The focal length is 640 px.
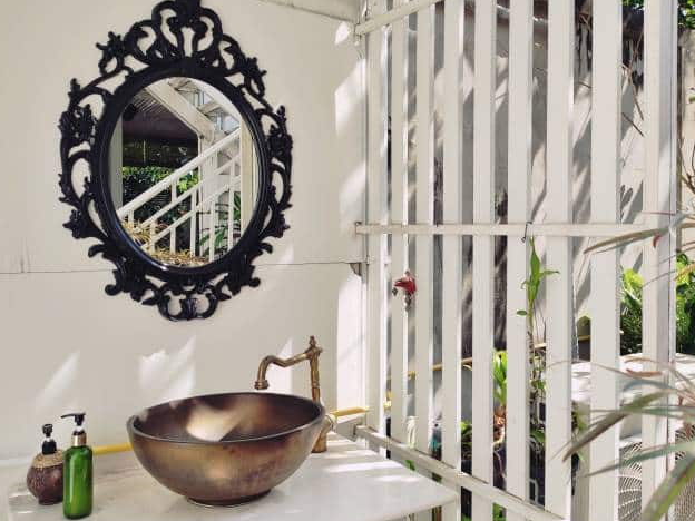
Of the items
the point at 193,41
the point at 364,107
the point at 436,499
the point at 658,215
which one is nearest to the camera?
the point at 658,215

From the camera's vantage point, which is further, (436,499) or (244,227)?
(244,227)

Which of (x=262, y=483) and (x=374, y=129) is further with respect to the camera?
(x=374, y=129)

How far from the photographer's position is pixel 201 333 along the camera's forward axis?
203 cm

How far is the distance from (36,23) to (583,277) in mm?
2462

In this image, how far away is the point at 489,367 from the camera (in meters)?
1.76

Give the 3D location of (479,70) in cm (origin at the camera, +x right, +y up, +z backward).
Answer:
(37, 53, -176)

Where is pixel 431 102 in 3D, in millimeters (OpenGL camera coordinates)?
(263, 492, -1982)

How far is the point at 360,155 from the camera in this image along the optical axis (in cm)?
233

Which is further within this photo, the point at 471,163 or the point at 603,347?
the point at 471,163

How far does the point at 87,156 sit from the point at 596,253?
1381mm

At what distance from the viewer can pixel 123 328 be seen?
1.90 meters

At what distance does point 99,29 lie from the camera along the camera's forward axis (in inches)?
71.8

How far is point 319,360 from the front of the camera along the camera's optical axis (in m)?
2.27

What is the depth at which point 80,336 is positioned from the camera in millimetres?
1825

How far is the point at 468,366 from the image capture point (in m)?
2.35

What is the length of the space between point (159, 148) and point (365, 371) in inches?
42.4

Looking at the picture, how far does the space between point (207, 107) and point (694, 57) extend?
206 cm

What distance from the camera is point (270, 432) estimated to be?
182 cm

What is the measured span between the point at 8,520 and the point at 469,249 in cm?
185

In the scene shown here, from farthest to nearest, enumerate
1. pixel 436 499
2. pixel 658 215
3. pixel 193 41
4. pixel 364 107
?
pixel 364 107, pixel 193 41, pixel 436 499, pixel 658 215

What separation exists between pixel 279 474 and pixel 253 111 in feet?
3.82

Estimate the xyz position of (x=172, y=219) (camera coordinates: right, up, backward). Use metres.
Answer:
(-0.54, 0.12, -1.95)
